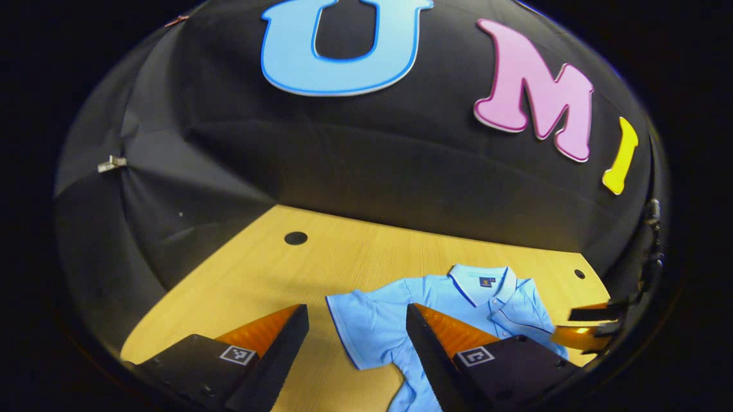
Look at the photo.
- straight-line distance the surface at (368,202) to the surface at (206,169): 0.439 meters
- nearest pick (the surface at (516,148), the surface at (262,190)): the surface at (516,148)
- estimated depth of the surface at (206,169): 0.421 meters
